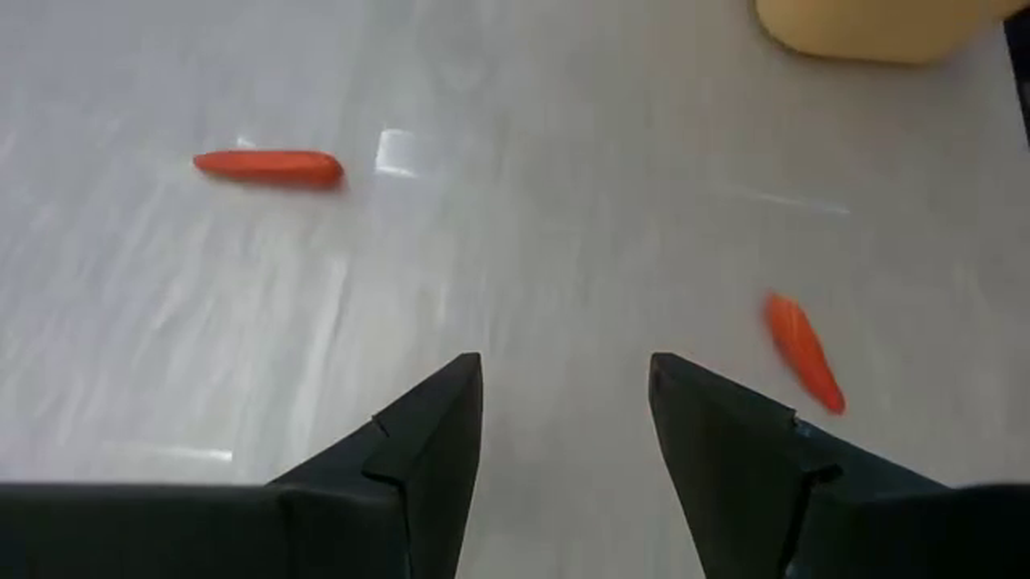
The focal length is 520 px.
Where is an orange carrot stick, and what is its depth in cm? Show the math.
Location: (795, 338)
Endpoints: (773, 293), (833, 413)
Size in the image = √((833 − 773)² + (413 − 293)²) = 134 px
Physical size ≈ 5.7 cm
Distance = focal length × physical size / size in the image = 520 × 5.7 / 134 = 22.1 cm
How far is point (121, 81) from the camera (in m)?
0.211
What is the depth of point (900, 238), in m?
0.260
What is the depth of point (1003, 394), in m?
0.244
